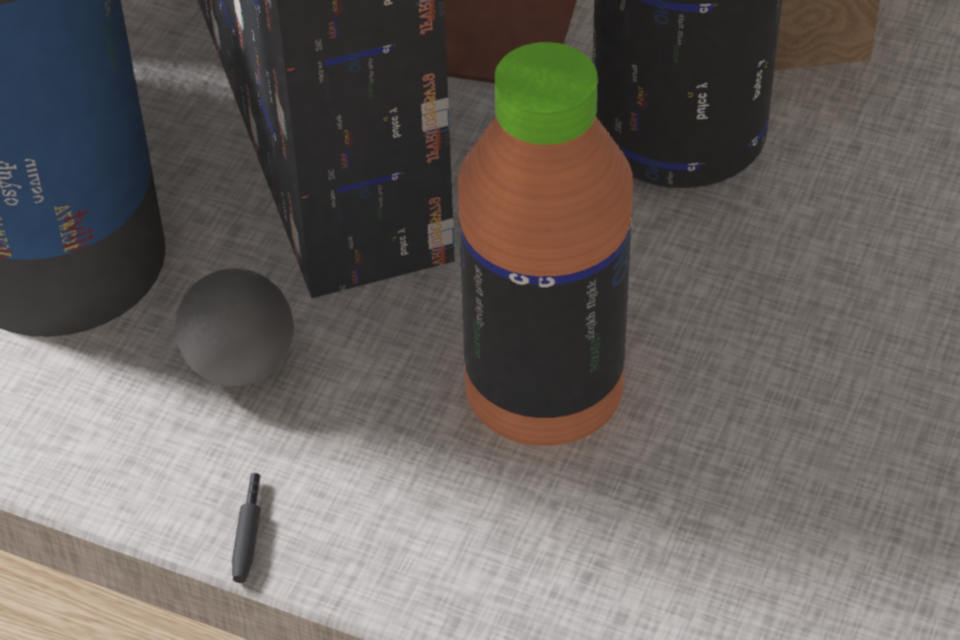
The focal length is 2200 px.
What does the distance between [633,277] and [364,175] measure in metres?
0.107

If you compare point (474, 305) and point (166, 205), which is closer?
point (474, 305)

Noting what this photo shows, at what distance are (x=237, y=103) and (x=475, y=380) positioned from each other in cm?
17.8

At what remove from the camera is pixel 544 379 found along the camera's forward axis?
0.704m

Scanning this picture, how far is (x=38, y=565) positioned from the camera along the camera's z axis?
1.659m

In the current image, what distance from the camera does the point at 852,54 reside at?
0.847m

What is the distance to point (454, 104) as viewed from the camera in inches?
33.04

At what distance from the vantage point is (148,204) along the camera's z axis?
760 millimetres

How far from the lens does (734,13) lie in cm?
74.2

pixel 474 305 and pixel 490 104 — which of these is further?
pixel 490 104

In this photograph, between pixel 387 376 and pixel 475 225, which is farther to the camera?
pixel 387 376

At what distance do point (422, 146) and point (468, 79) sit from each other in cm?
11.7

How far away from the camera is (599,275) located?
0.675 meters

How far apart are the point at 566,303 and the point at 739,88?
0.450 feet

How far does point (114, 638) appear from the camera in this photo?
1615 mm

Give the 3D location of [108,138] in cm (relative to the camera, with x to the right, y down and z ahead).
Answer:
(-12.1, -5.9, 71.7)

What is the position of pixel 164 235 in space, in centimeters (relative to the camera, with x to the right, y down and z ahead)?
(-11.4, -3.1, 79.7)
